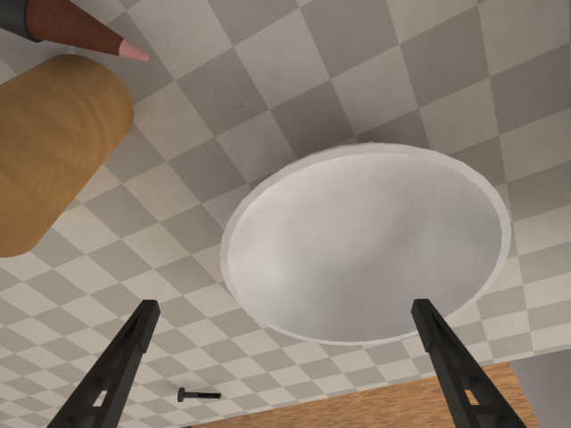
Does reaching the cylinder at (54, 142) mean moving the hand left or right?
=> left
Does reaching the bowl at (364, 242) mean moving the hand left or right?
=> right
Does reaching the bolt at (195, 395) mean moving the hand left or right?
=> left
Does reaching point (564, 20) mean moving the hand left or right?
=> right
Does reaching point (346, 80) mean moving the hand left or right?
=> right
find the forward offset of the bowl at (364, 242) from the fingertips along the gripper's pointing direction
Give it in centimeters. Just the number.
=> 3.6
